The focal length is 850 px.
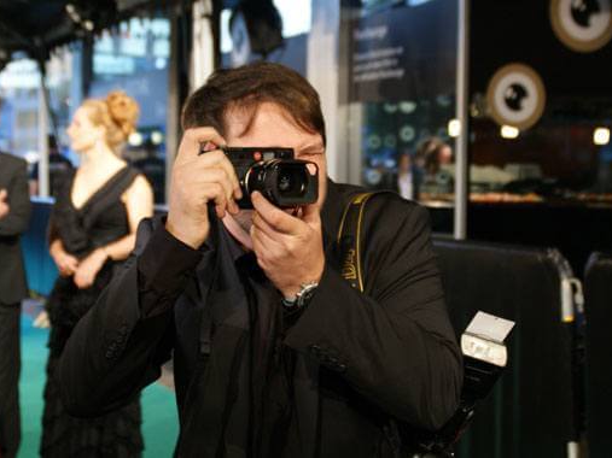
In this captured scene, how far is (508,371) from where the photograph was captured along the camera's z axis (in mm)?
2894

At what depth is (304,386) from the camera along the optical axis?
132cm

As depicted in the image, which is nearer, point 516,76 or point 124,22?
point 516,76

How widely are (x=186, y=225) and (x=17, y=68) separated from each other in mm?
11014

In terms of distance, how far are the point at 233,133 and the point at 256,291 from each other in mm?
260

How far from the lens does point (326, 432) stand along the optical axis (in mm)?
1324

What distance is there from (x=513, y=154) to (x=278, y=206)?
15.0ft

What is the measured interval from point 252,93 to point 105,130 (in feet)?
8.06

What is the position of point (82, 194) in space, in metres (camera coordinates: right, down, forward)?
(-0.94, -0.15, 3.59)

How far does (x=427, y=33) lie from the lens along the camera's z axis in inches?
224

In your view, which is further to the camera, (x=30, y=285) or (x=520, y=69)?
(x=30, y=285)

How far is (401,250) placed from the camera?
55.7 inches

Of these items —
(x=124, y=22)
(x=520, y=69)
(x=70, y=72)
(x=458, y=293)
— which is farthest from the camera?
(x=70, y=72)

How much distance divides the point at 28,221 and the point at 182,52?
4356 mm

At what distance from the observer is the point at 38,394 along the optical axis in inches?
209

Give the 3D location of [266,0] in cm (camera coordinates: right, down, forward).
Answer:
(-32, -184, 687)

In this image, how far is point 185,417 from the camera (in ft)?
4.39

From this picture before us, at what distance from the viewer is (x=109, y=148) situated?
3694 millimetres

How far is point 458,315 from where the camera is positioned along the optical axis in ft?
10.0

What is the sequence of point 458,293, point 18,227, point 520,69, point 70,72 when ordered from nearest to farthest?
point 458,293, point 18,227, point 520,69, point 70,72

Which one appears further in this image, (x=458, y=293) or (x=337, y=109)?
(x=337, y=109)

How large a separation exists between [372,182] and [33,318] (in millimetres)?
3943

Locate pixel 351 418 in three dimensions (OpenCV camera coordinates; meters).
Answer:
(0.07, 0.30, 1.35)
